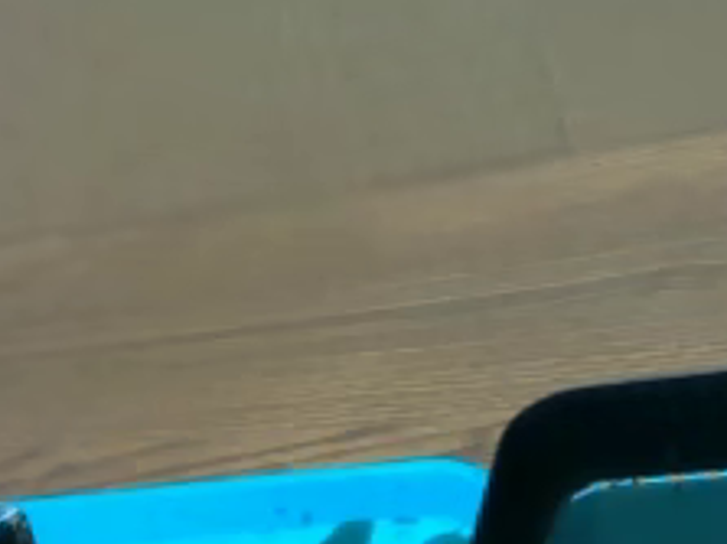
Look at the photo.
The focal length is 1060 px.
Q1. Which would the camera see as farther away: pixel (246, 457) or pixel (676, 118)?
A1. pixel (676, 118)

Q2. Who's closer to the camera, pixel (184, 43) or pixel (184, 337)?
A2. pixel (184, 337)

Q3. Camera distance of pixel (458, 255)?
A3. 0.581 meters

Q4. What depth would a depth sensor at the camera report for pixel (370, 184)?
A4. 0.717 meters

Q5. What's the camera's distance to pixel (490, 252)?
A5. 0.572 meters

